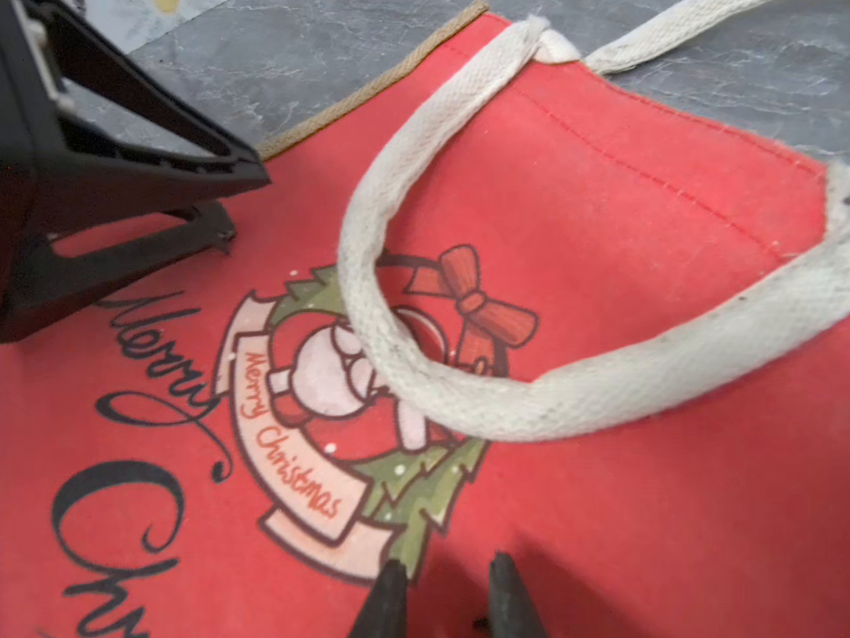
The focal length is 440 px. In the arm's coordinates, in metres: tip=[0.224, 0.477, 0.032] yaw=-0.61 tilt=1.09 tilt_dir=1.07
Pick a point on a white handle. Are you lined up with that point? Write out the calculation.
White handle: at (621, 386)
Spot straight below the gripper: (452, 594)
Error right in the picture ~ 0.045 m
Error up in the picture ~ 0.042 m
Picture right, in the arm's axes = (cos(yaw), sin(yaw)) = (cos(-0.61), sin(-0.61)) = (0.820, -0.573)
Picture up, in the arm's axes = (-sin(yaw), cos(yaw)) = (0.573, 0.820)
Move = error right * picture right + error up * picture up = 0.045 * (0.820, -0.573) + 0.042 * (0.573, 0.820) = (0.061, 0.009) m
Goal = tip + move = (0.224, 0.477) + (0.061, 0.009) = (0.285, 0.486) m
Length of the move = sqrt(0.061**2 + 0.009**2) = 0.062 m
Lined up (within 0.02 m)? 0.062 >= 0.02, so no
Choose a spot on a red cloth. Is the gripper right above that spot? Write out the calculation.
Red cloth: at (755, 544)
Spot straight below the gripper: (452, 594)
Error right in the picture ~ 0.068 m
Error up in the picture ~ 0.008 m
Picture right, in the arm's axes = (cos(yaw), sin(yaw)) = (cos(-0.61), sin(-0.61)) = (0.820, -0.573)
Picture up, in the arm's axes = (-sin(yaw), cos(yaw)) = (0.573, 0.820)
Move = error right * picture right + error up * picture up = 0.068 * (0.820, -0.573) + 0.008 * (0.573, 0.820) = (0.060, -0.032) m
Goal = tip + move = (0.224, 0.477) + (0.060, -0.032) = (0.284, 0.445) m
Length of the move = sqrt(0.060**2 + (-0.032)**2) = 0.068 m
Lined up (within 0.02 m)? 0.068 >= 0.02, so no
